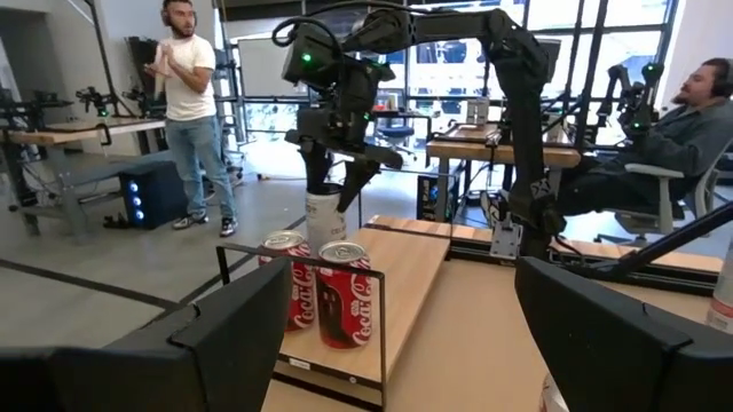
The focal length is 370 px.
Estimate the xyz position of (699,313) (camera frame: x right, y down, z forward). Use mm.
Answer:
(526, 165, 586)

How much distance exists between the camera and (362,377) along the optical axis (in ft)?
1.348

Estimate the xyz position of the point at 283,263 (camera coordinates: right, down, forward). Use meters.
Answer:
(-0.024, 0.015, 0.102)

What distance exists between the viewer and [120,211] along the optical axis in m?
3.220

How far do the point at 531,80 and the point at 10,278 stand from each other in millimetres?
3128

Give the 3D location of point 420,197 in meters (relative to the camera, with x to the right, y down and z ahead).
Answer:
(0.358, -0.088, 2.615)

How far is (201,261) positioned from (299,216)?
2.983 ft

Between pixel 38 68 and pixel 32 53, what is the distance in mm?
151

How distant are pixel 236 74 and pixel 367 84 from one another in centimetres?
477.6

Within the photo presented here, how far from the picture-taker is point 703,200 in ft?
6.729

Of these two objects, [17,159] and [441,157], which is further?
[17,159]

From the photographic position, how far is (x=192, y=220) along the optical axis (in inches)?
125.41

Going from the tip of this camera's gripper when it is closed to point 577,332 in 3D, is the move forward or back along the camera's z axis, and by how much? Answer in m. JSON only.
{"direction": "back", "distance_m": 0.030}

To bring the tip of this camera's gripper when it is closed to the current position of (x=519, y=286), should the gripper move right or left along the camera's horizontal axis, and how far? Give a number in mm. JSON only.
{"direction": "right", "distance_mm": 33}

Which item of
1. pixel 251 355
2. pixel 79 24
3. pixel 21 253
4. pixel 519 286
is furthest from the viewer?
pixel 79 24

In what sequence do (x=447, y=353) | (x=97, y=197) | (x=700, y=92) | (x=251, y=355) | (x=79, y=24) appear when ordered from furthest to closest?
(x=79, y=24) → (x=97, y=197) → (x=700, y=92) → (x=447, y=353) → (x=251, y=355)

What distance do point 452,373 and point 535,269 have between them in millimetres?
431

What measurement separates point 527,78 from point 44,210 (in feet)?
11.786

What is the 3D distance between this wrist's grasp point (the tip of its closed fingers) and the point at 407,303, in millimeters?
457

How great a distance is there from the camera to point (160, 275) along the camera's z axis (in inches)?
92.99

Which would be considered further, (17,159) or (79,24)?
(79,24)

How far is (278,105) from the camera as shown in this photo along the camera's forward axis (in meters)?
4.797

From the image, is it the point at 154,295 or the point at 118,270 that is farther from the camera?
the point at 118,270

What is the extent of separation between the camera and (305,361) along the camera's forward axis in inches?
17.23

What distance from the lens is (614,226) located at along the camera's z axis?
2637 millimetres

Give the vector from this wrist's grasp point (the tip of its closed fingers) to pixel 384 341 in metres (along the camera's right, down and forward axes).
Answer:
(0.005, 0.118, 0.275)

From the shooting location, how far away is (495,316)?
1.925 feet
